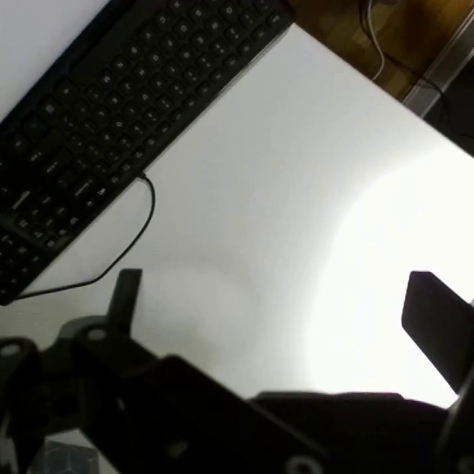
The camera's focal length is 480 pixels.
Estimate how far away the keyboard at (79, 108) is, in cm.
47.3
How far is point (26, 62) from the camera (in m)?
0.453
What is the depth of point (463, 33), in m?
1.311
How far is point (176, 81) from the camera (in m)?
0.478
